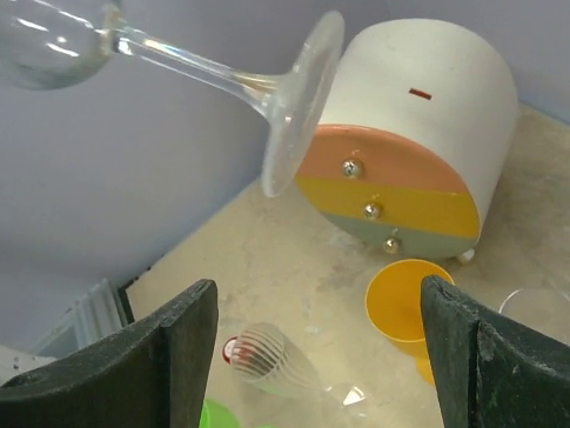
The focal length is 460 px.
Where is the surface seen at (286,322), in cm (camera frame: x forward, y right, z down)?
(66.0, 0.2, 15.6)

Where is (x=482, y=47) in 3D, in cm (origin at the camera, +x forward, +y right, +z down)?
(47.5, 20.8, -17.5)

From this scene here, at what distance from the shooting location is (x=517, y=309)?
320mm

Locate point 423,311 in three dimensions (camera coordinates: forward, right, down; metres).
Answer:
(0.139, 0.043, 0.030)

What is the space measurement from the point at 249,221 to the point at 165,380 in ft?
2.358

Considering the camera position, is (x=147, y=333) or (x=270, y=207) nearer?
(x=147, y=333)

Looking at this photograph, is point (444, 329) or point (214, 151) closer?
point (444, 329)

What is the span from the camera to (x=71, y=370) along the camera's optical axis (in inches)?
3.06

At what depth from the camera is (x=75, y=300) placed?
2.900 feet

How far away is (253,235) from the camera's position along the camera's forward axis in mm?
793

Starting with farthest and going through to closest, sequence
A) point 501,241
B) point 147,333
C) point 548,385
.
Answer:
point 501,241
point 147,333
point 548,385

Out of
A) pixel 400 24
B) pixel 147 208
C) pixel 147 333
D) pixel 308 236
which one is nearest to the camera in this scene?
pixel 147 333

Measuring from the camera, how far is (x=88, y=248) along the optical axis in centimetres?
83.7

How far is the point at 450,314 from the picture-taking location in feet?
0.360

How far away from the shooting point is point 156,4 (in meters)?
0.682

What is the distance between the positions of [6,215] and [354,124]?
1.931 feet

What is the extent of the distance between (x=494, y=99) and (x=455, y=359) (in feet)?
1.435

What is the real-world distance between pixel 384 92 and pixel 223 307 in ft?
1.423

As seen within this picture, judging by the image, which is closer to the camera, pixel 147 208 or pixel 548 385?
pixel 548 385

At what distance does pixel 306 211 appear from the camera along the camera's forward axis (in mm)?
767

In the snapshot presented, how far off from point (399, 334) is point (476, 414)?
14.49 inches

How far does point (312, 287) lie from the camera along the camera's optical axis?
2.212 feet

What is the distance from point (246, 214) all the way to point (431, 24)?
1.507ft
